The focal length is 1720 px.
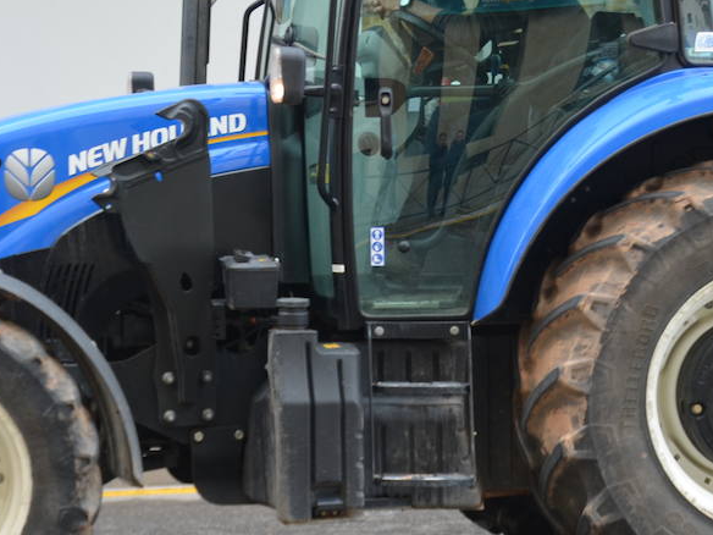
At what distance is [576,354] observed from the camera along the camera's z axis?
206 inches

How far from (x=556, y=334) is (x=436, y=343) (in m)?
0.43

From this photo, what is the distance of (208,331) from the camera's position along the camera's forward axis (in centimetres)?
543

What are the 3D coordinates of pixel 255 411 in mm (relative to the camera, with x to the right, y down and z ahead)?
(-315, 446, 5410)

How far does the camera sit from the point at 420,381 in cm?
552

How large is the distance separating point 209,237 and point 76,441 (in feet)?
2.57

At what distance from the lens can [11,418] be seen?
16.4 feet

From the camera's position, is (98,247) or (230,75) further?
(230,75)

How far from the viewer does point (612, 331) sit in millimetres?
5242

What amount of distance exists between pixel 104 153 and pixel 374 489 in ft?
4.37

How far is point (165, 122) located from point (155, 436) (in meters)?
1.01

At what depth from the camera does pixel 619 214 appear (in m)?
5.47

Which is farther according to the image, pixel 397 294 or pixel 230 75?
pixel 230 75

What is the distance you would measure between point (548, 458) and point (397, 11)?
146 centimetres

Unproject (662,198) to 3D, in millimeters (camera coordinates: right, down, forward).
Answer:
(959, -218, 5437)

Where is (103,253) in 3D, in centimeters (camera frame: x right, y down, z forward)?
(-80, -4, 543)

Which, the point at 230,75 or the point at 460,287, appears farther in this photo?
the point at 230,75

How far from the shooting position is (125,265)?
5.44 m

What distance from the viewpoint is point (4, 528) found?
505 cm

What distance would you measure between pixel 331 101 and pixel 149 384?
106 cm

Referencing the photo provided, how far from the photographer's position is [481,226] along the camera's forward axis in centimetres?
552
